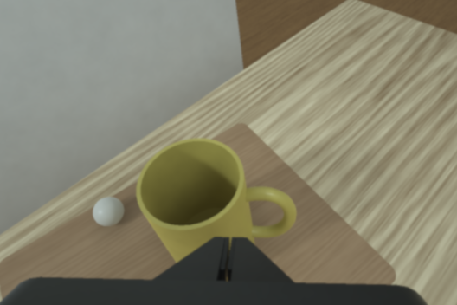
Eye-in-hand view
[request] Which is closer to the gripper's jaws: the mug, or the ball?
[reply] The mug.
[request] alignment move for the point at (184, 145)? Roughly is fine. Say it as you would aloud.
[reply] Four centimetres to the left and two centimetres up.
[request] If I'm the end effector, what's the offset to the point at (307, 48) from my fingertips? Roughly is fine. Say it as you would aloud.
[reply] Nine centimetres to the right, eleven centimetres up and thirty-seven centimetres forward.
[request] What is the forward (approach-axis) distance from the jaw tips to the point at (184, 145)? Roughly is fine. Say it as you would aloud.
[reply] Ten centimetres.
